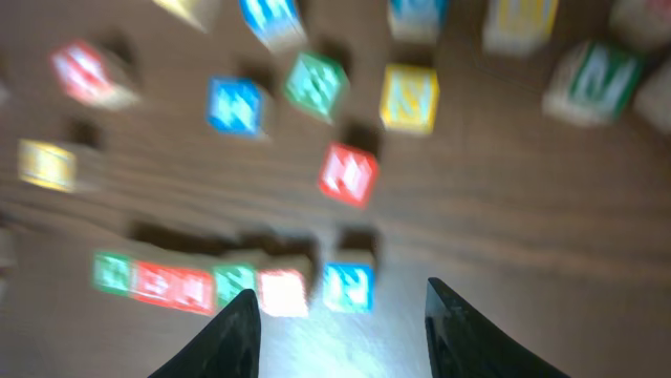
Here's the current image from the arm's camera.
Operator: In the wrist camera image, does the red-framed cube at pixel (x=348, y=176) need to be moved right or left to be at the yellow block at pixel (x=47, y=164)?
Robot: left
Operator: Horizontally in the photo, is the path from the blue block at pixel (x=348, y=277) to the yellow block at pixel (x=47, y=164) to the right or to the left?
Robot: left
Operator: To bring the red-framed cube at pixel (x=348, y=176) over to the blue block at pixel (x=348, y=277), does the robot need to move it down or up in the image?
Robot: down
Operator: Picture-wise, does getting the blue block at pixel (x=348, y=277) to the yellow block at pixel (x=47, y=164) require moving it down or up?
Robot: up
